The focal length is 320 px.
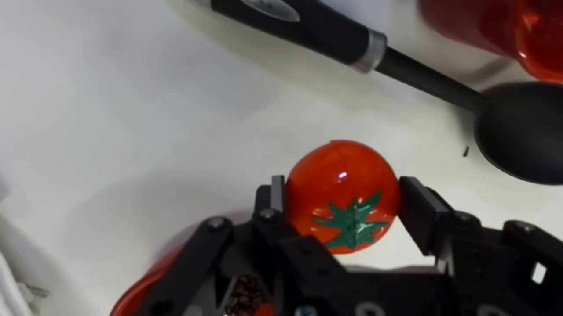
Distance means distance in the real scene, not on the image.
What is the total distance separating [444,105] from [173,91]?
19.7cm

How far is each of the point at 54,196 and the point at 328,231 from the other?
7.61 inches

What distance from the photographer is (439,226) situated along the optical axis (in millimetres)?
130

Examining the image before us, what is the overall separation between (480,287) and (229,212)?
199 mm

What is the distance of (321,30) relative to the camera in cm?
17.1

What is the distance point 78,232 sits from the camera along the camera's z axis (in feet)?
0.788

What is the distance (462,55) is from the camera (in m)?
0.227

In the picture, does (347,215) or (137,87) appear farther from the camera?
(137,87)

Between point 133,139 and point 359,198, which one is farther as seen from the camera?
point 133,139

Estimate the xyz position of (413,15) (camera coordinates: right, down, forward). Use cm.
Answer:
(8.4, -9.1, 20.6)

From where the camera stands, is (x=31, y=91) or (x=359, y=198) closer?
(x=359, y=198)

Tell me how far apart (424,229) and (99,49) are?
193 millimetres

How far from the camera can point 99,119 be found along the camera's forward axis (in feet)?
0.661

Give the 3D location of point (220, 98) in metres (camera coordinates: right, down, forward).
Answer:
(-0.039, -0.039, 0.210)

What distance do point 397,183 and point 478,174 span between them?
0.597 feet

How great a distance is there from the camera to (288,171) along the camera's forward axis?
0.816 ft

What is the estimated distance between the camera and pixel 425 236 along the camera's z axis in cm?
13.8

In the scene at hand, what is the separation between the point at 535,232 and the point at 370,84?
0.137m

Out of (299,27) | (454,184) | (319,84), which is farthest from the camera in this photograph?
(454,184)

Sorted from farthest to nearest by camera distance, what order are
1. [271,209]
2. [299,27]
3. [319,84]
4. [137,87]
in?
[319,84]
[137,87]
[299,27]
[271,209]

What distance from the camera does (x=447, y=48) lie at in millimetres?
222

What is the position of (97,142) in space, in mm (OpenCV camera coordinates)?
(-118, -10, 209)

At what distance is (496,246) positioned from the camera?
10.9 centimetres
